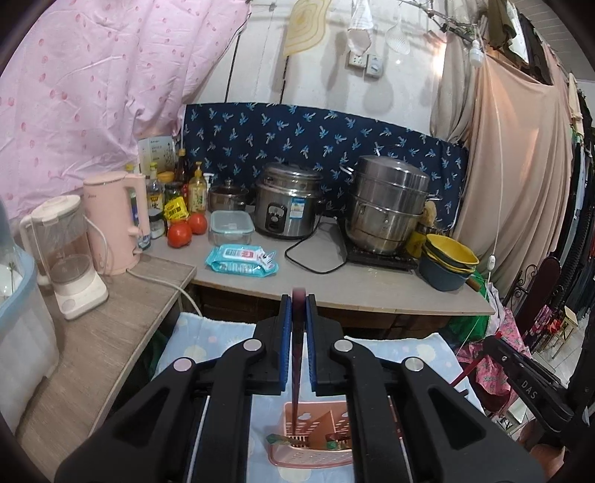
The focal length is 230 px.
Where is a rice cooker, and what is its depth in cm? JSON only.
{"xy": [288, 202], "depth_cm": 78.1}
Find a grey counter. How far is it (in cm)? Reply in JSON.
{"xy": [372, 290], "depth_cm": 65.3}
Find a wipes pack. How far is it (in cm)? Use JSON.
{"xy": [242, 260], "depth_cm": 61.2}
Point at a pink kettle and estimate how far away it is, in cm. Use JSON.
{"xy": [113, 219], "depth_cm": 40.7}
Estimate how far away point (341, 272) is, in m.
0.714
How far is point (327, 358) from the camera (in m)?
0.079
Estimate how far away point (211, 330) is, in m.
0.441
